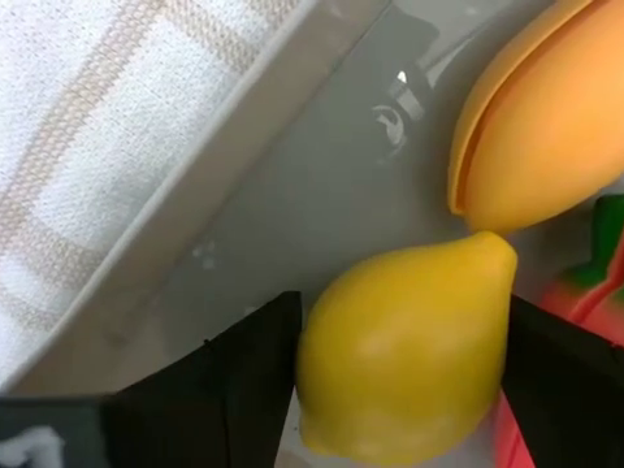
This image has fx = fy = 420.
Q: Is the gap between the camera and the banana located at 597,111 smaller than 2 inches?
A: no
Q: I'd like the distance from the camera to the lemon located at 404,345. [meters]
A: ~0.070 meters
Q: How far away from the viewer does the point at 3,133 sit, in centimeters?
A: ~8.1 centimeters
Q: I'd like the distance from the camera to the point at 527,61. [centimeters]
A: ~7.0 centimeters
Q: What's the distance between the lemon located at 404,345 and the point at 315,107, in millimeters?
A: ~56 millimeters
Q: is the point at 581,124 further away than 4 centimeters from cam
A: yes
